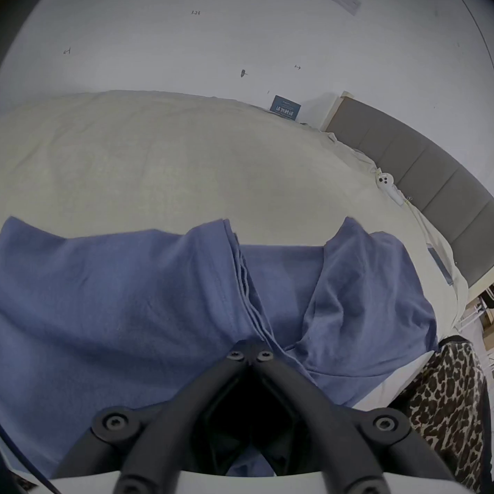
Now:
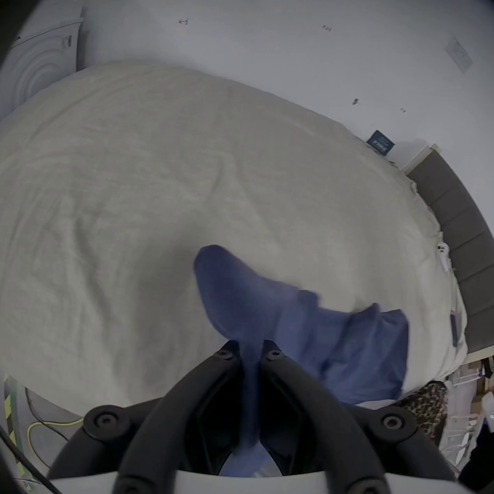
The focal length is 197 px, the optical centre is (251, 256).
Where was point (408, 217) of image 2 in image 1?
[324, 153]
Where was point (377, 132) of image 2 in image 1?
[277, 97]
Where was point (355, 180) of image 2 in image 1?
[234, 124]
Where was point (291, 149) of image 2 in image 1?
[139, 112]
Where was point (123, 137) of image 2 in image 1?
out of view
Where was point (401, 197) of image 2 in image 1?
[312, 140]
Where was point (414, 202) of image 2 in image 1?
[334, 146]
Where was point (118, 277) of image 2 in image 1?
out of view
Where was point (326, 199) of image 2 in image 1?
[170, 136]
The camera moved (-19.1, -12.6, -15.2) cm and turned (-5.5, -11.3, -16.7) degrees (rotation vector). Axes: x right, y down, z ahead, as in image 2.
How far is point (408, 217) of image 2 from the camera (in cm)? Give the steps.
Same point in image 1: (324, 153)
Lens distortion: too large to triangulate
Depth: about 59.8 cm
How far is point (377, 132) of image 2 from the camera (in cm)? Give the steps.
Same point in image 1: (277, 97)
Lens distortion: too large to triangulate
Depth: about 86.7 cm
